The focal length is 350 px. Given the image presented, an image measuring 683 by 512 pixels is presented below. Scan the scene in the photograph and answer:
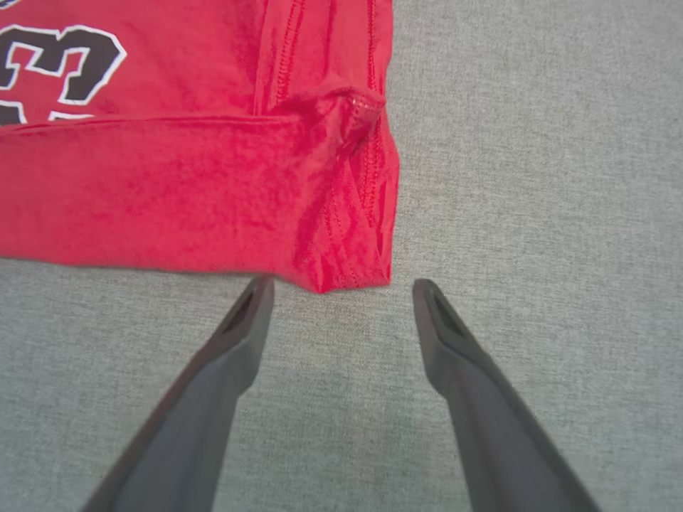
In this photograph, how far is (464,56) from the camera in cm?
18.3

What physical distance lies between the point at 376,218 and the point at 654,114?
0.533ft

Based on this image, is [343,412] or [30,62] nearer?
[343,412]

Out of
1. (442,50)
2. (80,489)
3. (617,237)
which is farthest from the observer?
(442,50)

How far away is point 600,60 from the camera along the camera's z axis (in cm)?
18.8

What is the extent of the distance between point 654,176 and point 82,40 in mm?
300

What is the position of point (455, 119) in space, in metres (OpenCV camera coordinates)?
(0.056, -0.067, 0.173)

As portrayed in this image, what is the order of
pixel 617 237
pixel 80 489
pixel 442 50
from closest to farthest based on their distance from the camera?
pixel 80 489
pixel 617 237
pixel 442 50

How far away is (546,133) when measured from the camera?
0.174 m

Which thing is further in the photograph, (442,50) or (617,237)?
(442,50)

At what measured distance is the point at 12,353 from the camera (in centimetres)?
14.5

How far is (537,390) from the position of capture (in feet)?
0.484

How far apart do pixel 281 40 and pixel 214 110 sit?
1.81 inches

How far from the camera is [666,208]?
0.549ft

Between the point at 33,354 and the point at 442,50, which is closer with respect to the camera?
the point at 33,354

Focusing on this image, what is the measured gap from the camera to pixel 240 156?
5.91 inches

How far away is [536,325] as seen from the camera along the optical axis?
0.499 ft

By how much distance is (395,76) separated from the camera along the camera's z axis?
0.178 meters

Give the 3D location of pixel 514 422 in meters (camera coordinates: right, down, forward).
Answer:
(0.032, 0.030, 0.064)

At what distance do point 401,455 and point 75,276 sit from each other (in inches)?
6.35

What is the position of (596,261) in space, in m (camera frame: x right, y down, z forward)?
(0.115, 0.002, 0.159)

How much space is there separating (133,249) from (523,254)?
6.77 inches

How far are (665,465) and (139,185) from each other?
0.834 ft
